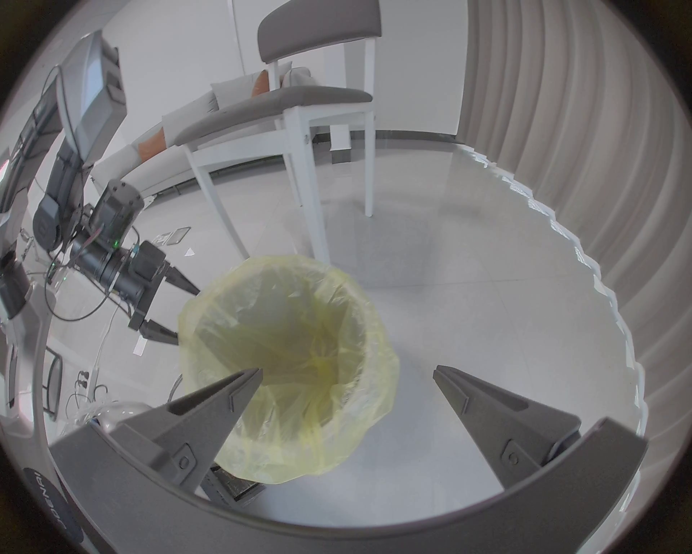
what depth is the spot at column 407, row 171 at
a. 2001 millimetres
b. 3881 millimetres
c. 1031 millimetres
c
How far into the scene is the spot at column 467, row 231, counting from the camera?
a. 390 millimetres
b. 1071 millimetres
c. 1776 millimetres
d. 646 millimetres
d
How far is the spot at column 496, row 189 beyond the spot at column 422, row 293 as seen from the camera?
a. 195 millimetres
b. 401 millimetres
b
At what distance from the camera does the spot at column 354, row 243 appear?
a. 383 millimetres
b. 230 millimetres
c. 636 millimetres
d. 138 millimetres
c
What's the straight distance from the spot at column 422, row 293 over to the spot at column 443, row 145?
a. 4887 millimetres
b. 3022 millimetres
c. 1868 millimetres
c
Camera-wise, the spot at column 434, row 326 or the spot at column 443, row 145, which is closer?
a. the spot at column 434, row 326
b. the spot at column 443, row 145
a
